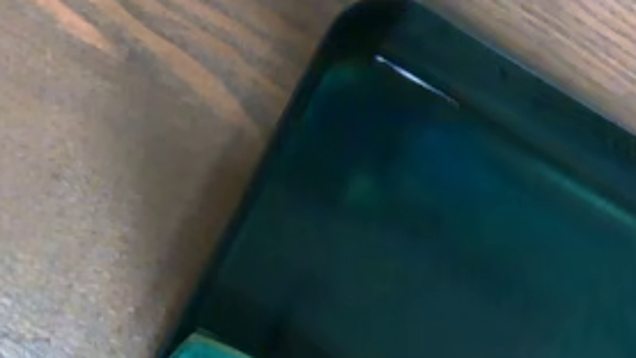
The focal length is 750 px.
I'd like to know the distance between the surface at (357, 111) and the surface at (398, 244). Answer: 2.1in
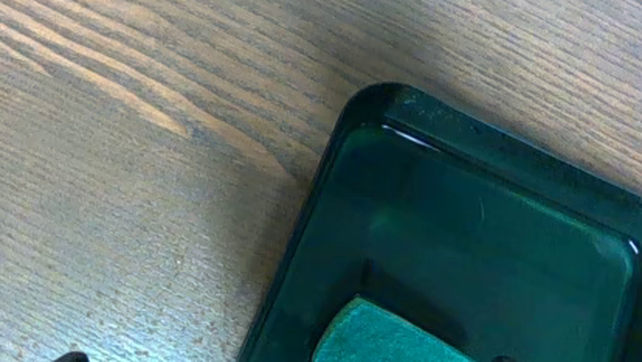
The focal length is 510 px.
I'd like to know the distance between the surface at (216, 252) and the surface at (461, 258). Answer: 4.9in
